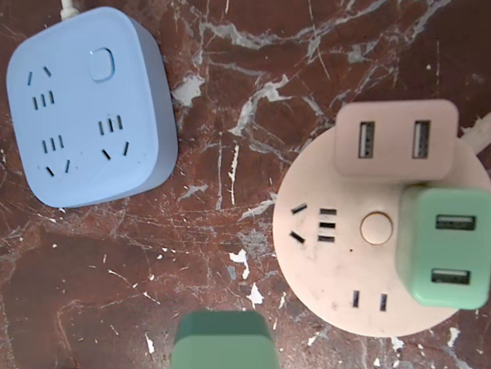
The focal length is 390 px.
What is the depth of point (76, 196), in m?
0.240
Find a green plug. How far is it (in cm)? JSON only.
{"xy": [449, 218], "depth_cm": 14.0}
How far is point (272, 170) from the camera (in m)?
0.230
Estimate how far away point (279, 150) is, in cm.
22.7
